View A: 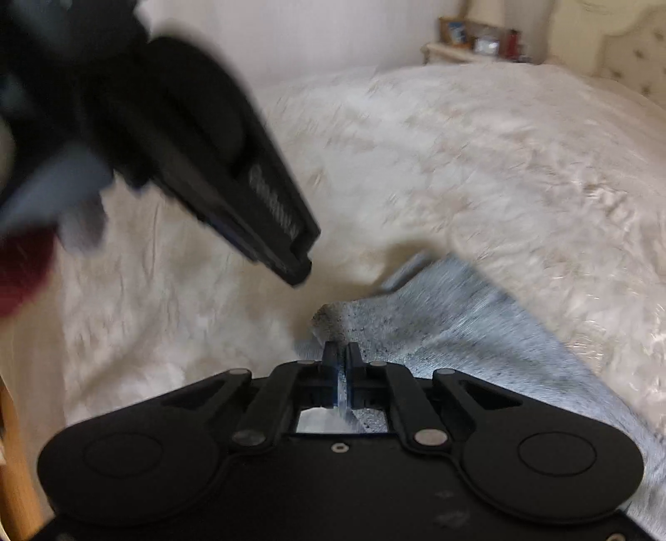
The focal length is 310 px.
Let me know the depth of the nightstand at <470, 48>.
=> 1.188 m
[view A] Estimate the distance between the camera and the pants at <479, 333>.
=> 0.175 m
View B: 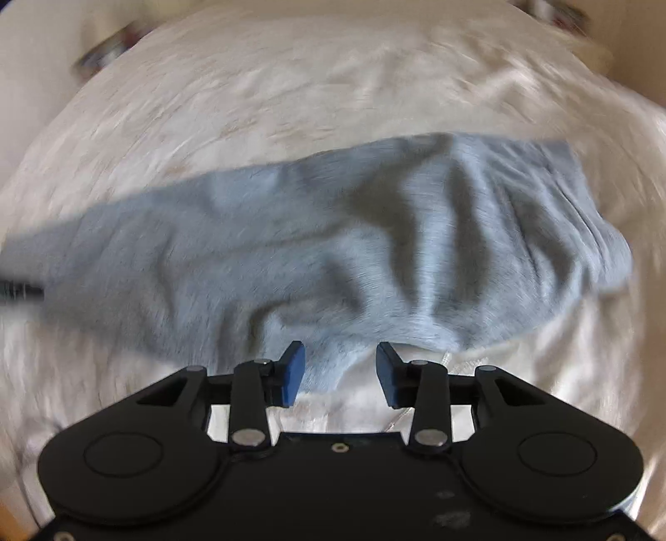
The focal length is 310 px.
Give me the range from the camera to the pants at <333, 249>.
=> 0.222 m
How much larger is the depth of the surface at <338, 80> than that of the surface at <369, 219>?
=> 0.135 m
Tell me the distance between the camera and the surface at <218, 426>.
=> 0.164 m
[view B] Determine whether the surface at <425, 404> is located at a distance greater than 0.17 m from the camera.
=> nope
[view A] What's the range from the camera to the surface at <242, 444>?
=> 0.053 m
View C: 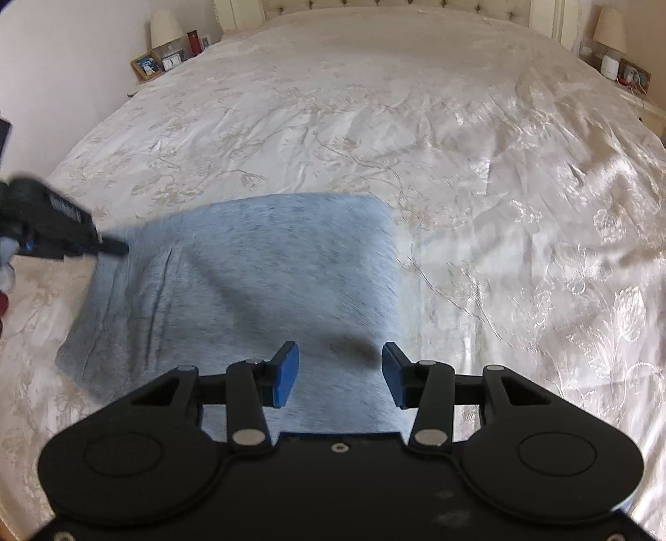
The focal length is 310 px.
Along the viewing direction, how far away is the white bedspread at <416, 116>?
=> 0.496 m
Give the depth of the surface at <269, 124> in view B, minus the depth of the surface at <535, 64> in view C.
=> -0.368 m
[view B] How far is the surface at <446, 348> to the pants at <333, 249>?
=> 0.104 m
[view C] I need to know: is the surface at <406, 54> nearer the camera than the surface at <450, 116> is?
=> nope
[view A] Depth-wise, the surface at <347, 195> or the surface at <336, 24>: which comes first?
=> the surface at <347, 195>
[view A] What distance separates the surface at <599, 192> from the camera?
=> 0.261 m
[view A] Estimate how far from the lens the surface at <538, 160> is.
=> 0.298 m
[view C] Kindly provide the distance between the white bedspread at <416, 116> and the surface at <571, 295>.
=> 0.403 m
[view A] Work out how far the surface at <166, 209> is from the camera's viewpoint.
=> 0.289 m
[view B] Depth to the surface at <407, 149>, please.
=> 0.274 m
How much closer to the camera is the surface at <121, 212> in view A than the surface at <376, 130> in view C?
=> 0.177 m
